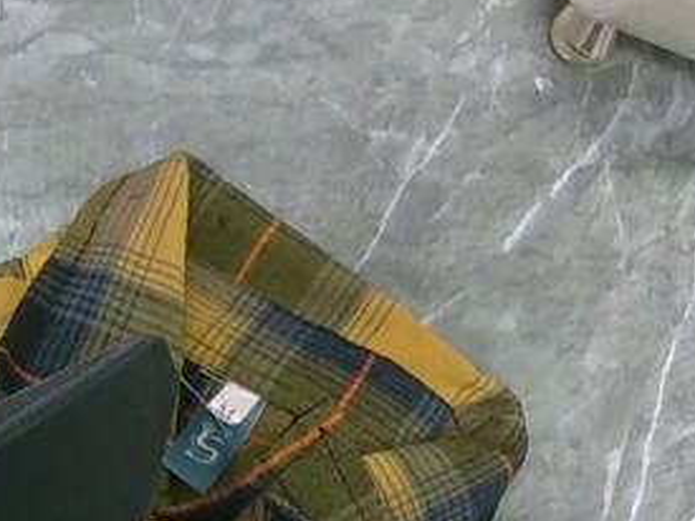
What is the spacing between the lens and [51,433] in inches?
4.59

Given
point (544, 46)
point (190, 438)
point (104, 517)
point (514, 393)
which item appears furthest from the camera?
point (544, 46)

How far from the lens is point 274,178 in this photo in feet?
1.105

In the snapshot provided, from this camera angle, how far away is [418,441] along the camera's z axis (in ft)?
1.004

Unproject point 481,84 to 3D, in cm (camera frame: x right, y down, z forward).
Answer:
(5.0, -6.5, 36.2)

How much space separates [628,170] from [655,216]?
2.1cm

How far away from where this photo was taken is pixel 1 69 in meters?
0.319

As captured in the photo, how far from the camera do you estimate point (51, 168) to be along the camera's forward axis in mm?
319

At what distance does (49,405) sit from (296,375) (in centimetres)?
18.4

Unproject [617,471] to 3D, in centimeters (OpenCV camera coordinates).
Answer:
(9.9, 7.8, 35.5)

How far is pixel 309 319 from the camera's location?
313 mm

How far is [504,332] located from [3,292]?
0.540 feet

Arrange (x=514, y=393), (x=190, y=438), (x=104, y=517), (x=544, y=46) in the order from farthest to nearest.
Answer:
(x=544, y=46), (x=514, y=393), (x=190, y=438), (x=104, y=517)

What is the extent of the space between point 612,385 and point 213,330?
15.1cm

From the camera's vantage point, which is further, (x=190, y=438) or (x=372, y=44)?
(x=372, y=44)

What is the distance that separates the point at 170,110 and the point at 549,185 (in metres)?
0.137

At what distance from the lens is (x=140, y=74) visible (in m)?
0.330

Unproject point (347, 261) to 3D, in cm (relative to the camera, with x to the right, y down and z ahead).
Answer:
(0.1, 0.0, 33.9)

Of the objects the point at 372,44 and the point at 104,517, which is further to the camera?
the point at 372,44

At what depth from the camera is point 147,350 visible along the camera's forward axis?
0.148 metres

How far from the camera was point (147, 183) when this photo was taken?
305 millimetres

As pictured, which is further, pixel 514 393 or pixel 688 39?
pixel 514 393

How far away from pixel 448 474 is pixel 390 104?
5.22 inches
